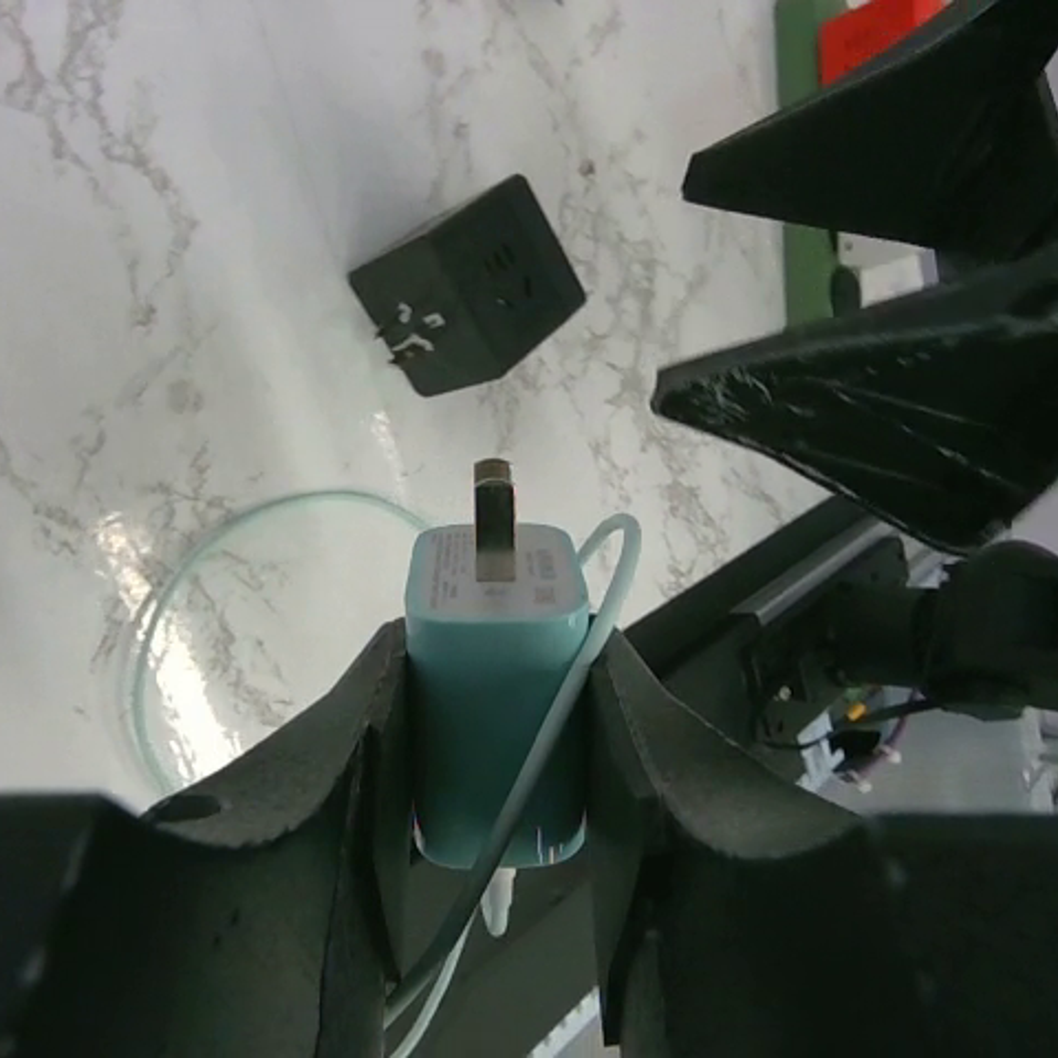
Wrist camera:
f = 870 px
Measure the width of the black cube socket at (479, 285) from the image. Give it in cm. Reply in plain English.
Around 7.9 centimetres, I'd say.

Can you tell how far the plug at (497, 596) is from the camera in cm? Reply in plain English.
Maybe 12.3 centimetres.

